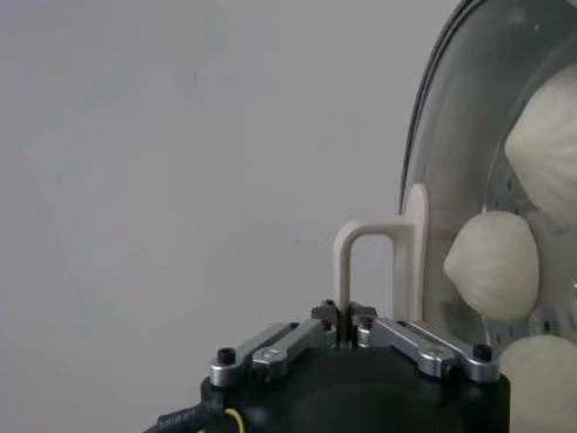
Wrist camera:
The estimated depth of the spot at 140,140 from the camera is 53 centimetres.
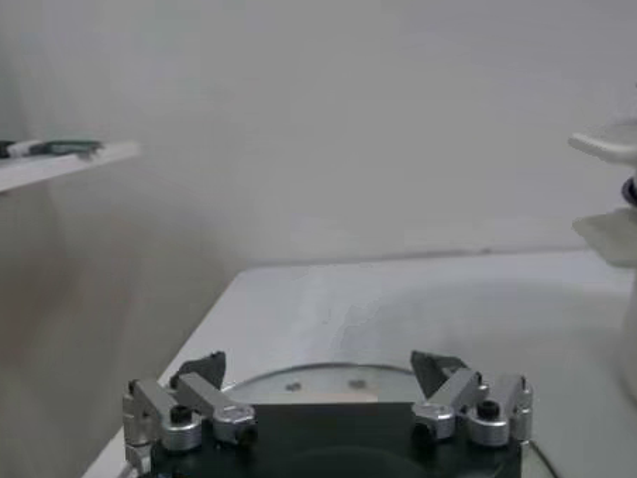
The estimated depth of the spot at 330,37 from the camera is 61 centimetres.
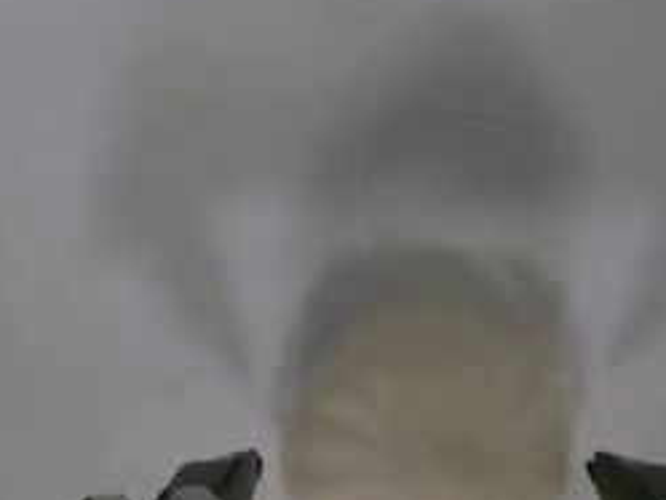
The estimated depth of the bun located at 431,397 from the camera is 26 centimetres.
